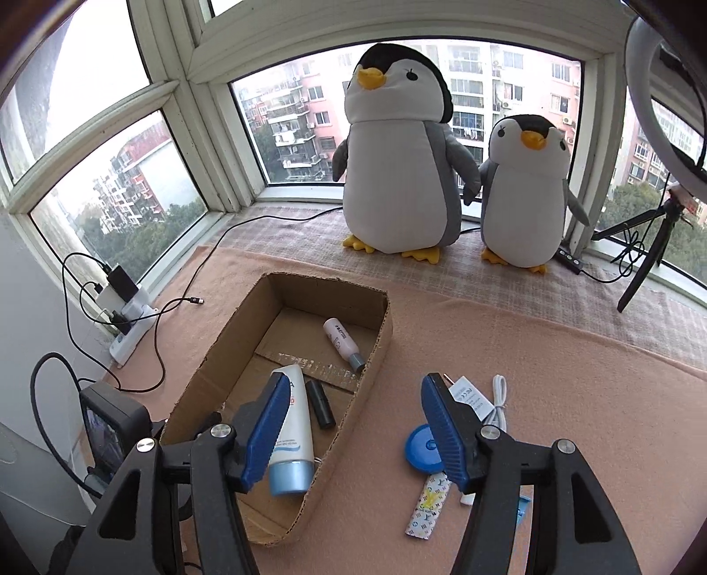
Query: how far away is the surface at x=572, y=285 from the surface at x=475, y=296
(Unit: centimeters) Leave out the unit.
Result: 16.5
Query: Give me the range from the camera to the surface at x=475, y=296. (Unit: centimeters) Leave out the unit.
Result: 33.0
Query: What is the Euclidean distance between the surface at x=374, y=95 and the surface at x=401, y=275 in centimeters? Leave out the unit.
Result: 24.0
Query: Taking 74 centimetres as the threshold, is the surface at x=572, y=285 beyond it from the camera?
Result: Nope
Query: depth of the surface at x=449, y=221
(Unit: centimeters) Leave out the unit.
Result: 34.5
